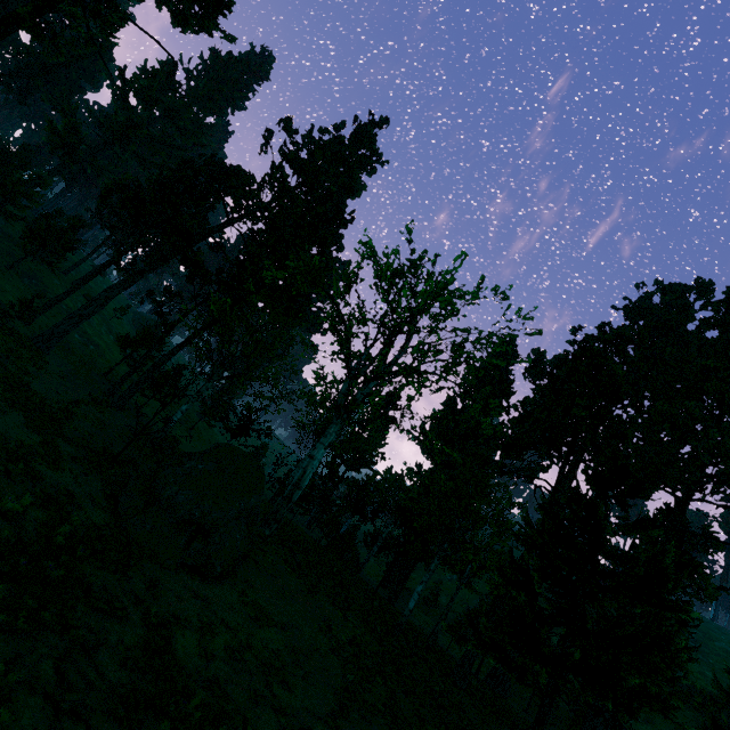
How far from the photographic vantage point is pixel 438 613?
159ft

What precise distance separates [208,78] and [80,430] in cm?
7585

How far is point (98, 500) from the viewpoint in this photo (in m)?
14.2

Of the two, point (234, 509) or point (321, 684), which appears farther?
point (234, 509)

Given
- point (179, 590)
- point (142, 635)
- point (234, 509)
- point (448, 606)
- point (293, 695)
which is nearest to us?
point (142, 635)

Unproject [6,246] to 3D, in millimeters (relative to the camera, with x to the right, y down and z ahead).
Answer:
(-39497, -12998, 40188)

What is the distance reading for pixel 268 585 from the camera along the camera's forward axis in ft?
55.4

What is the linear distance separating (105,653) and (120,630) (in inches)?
42.1

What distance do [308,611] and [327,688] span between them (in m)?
3.69

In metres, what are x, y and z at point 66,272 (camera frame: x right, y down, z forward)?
(-41.88, -13.05, 51.25)

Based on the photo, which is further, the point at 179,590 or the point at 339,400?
the point at 339,400

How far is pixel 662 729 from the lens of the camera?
3847 cm

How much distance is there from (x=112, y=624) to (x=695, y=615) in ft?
58.6

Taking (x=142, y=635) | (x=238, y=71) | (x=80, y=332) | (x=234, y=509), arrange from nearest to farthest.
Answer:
(x=142, y=635) → (x=234, y=509) → (x=80, y=332) → (x=238, y=71)

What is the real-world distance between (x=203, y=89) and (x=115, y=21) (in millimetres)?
59143

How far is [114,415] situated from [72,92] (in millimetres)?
74406

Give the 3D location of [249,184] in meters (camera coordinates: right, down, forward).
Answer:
(-12.36, -19.30, 38.97)

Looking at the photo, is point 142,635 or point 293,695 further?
point 293,695

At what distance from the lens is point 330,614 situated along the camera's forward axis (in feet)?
56.3

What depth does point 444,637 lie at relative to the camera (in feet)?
124

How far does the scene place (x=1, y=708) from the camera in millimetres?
5219

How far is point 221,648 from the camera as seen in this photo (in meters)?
11.3

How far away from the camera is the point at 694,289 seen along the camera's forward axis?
160 feet
